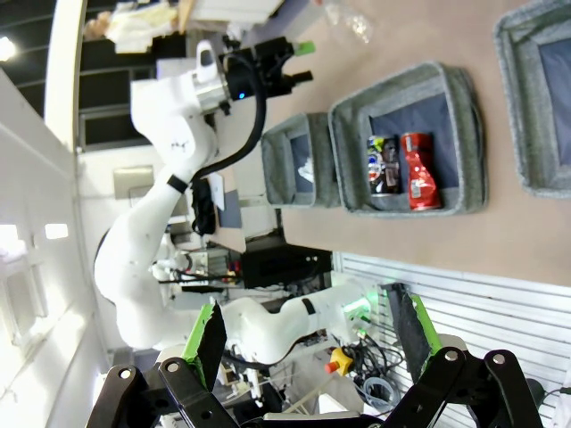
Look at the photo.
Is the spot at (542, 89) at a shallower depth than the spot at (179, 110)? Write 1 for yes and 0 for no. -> 1
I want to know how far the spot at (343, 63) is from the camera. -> ~67.8cm
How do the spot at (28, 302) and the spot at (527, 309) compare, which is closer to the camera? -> the spot at (527, 309)
